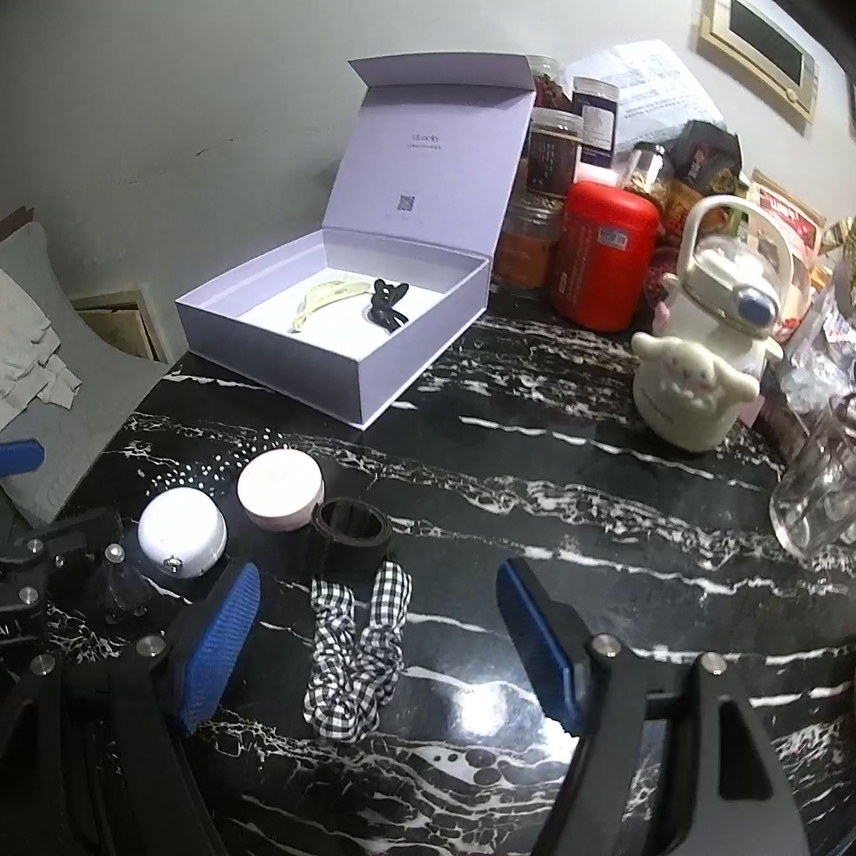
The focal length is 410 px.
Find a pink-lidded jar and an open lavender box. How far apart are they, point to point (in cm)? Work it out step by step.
Pink-lidded jar: at (280, 491), depth ≈ 22.7 cm
Open lavender box: at (328, 356), depth ≈ 25.9 cm
Offset in the image plane ≈ 8.8 cm
Depth offset = 25.9 − 22.7 = 3.2 cm
Distance = √(offset in the image plane² + depth offset²) = √(8.8² + 3.2²) = 9.4 cm
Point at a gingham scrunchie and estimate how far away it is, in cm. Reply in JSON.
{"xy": [358, 652], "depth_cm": 16.6}
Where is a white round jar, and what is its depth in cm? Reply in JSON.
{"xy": [182, 524], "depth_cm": 19.7}
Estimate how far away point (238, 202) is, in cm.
59.1
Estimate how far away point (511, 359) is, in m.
0.34
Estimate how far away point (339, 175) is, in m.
0.42
